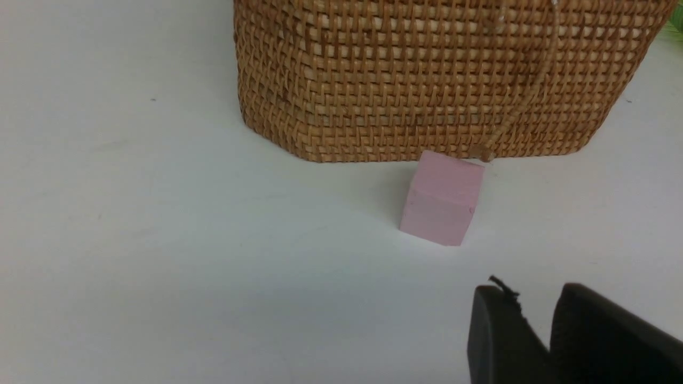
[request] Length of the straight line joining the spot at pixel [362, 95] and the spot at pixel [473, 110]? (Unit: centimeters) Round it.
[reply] Roughly 7 centimeters in a straight line.
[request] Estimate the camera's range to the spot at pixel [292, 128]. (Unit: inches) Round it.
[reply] About 11 inches from the camera.
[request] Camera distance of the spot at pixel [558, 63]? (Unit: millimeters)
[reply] Depth: 274 millimeters.
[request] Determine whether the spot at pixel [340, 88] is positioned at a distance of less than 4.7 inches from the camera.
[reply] no
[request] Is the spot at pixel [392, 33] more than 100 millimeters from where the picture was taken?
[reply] yes
